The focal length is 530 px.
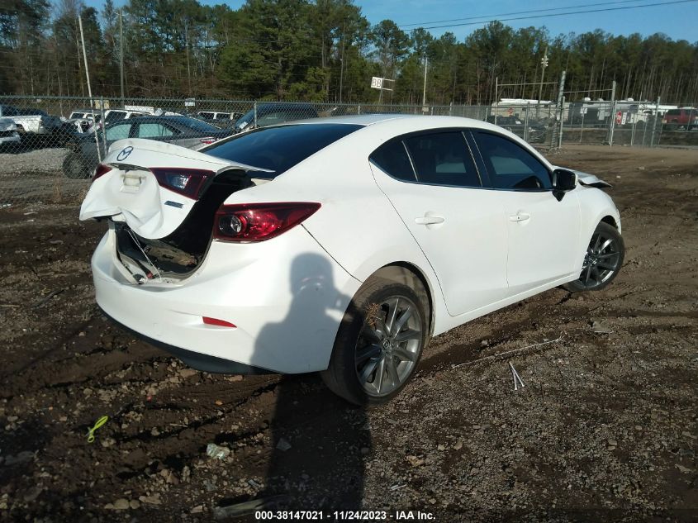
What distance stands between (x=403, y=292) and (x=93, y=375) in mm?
2124

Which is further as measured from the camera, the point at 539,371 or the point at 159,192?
the point at 539,371

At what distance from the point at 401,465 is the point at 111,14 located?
64688 millimetres

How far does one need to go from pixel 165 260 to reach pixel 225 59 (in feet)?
181

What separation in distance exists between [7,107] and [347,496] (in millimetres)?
27275

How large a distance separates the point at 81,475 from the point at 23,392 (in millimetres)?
1044

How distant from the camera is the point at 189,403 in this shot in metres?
3.23

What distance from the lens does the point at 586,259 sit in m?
4.93

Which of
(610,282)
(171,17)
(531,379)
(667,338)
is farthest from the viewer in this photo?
(171,17)

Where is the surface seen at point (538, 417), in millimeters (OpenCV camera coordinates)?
(1094, 899, 3076)

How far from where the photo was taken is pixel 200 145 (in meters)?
5.50

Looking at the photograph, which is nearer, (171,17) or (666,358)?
(666,358)

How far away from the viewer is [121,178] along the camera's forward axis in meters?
3.15

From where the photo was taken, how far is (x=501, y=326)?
4.41m

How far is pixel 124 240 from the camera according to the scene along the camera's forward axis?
3.38 meters

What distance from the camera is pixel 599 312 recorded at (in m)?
4.70

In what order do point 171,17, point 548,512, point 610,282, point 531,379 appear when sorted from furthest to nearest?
point 171,17
point 610,282
point 531,379
point 548,512

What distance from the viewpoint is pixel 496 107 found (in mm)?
20203

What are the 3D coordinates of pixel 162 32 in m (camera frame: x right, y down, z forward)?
(-21.26, -26.05, 60.81)

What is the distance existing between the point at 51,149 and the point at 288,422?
18.6 m

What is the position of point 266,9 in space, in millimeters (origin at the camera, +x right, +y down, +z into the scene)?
(-8275, -25239, 53500)

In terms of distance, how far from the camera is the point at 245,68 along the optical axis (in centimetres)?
5166

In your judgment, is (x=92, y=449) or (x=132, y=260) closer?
(x=92, y=449)
